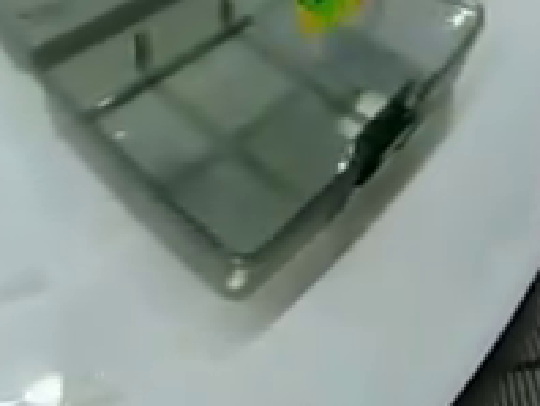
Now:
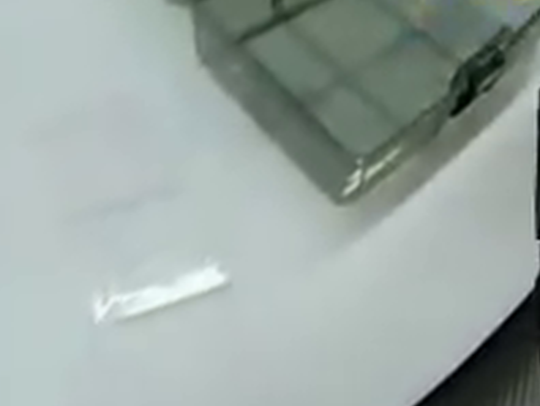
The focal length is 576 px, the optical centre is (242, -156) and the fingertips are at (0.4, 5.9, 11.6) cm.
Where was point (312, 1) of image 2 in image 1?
[185, 58]
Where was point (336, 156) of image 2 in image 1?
[211, 249]
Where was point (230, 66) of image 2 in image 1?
[86, 144]
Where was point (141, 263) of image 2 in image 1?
[13, 369]
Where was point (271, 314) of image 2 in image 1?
out of view
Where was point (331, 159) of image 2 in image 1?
[206, 251]
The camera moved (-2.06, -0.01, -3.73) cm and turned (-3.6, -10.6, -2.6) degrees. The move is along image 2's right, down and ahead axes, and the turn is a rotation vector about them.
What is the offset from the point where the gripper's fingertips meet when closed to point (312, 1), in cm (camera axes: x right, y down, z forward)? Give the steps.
Same point in image 1: (185, 58)
Lens distortion: too large to triangulate
Depth ≈ 30.7 cm
Right of the camera ≈ 3.9 cm
Down from the camera ≈ 8.6 cm
From the fingertips = (right, down, depth) - fingertips = (3.9, 8.6, 30.7) - (0.4, 5.9, 11.6) = (3.5, 2.7, 19.1) cm
Between the fingers? no
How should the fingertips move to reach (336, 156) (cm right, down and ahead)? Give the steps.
Same point in image 1: (211, 249)
Lens distortion: too large to triangulate
Depth ≈ 18.5 cm
Right of the camera ≈ 3.4 cm
Down from the camera ≈ 11.3 cm
From the fingertips = (right, down, depth) - fingertips = (3.4, 11.3, 18.5) - (0.4, 5.9, 11.6) = (3.0, 5.4, 6.9) cm
Between the fingers? no
